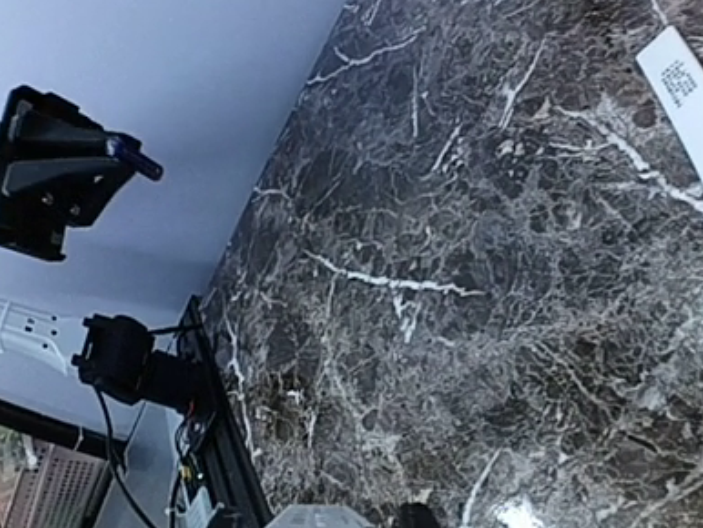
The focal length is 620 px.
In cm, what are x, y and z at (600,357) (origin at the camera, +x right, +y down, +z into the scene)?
(11.5, 4.5, 27.4)

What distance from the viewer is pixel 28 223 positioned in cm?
34.2

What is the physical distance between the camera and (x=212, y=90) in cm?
82.6

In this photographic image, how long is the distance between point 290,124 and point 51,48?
0.34m

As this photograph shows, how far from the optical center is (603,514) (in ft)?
0.78

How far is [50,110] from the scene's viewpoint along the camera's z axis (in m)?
0.36

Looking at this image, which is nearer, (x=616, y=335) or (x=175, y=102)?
(x=616, y=335)

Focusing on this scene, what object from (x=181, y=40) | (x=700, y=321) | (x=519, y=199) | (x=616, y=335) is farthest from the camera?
(x=181, y=40)

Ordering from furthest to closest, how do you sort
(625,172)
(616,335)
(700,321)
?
(625,172) > (616,335) > (700,321)

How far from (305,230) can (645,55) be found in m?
0.40

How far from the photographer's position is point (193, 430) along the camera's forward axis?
2.205ft

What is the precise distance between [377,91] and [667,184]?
37.6 centimetres

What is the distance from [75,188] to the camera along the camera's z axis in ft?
1.10

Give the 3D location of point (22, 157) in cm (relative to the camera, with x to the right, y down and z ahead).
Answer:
(-19.1, -6.0, 32.4)

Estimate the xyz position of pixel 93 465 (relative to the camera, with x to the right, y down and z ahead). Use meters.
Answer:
(-0.437, 0.353, 0.976)

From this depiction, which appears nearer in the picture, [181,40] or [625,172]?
[625,172]

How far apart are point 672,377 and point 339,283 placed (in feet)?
1.06

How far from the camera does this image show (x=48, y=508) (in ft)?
3.13

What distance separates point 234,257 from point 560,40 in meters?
0.54

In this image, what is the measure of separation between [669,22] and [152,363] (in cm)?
61.7

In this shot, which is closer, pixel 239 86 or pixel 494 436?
pixel 494 436

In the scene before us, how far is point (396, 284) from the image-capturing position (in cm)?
45.1

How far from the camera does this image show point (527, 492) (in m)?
0.28
